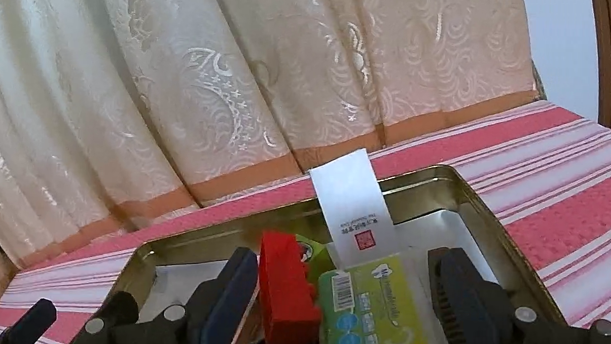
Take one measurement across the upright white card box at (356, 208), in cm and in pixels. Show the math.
Physical size: about 4.0 cm
Edge pixels: (325, 219), (384, 199)
Apparent size = sqrt((384 - 325)^2 + (219 - 199)^2) = 62 px
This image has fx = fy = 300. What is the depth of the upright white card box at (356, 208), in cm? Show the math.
Distance = focal length * physical size / apparent size = 300 * 4.0 / 62 = 19.4 cm
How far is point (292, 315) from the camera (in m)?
0.119
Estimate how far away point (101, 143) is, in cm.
31.5
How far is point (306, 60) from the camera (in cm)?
32.3
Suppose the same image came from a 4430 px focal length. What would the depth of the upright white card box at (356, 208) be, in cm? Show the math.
Distance = focal length * physical size / apparent size = 4430 * 4.0 / 62 = 285.8 cm
